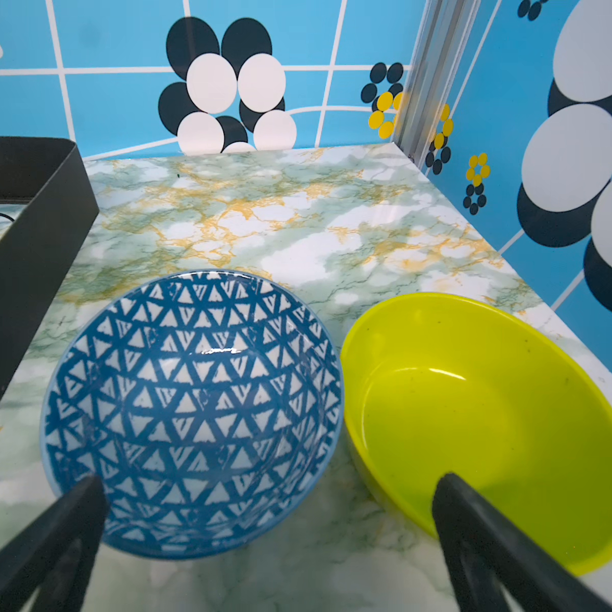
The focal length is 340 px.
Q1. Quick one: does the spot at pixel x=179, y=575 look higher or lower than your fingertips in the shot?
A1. Lower

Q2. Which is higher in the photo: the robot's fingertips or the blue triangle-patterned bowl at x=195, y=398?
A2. The blue triangle-patterned bowl at x=195, y=398

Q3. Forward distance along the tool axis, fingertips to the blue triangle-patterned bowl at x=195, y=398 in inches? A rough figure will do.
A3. 3 inches

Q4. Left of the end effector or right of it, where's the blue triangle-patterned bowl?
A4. Left

